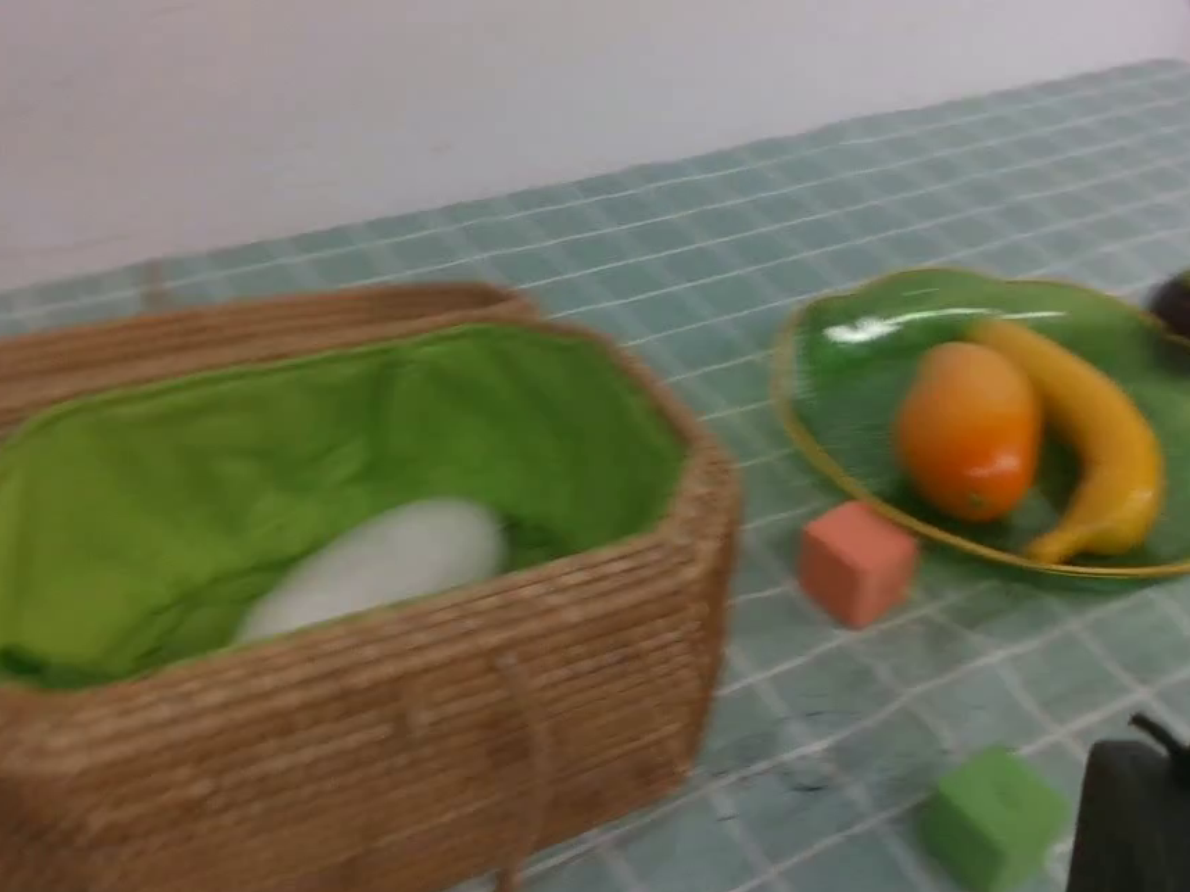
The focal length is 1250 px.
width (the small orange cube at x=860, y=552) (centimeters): 5
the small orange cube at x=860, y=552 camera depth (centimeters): 54
